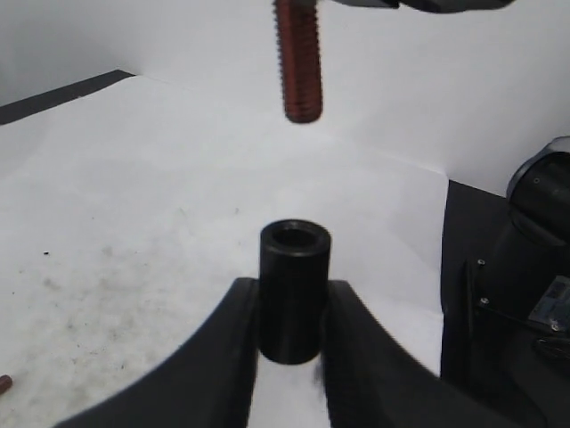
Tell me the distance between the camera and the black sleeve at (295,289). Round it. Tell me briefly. Close to 11 centimetres.
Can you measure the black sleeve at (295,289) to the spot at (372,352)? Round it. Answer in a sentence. My estimate is 3 centimetres.
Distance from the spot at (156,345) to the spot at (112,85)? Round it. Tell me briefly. ~58 centimetres
